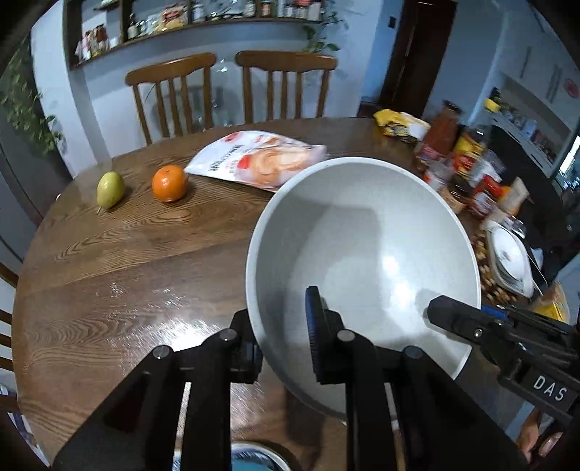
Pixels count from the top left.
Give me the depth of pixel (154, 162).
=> I'd estimate 0.384 m.
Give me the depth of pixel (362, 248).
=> I'd estimate 0.150 m.
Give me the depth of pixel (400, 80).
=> I'd estimate 2.540 m.
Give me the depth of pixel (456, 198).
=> I'd estimate 0.334 m.
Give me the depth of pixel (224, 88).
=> I'd estimate 1.026 m.
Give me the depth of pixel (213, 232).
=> I'd estimate 0.299 m.
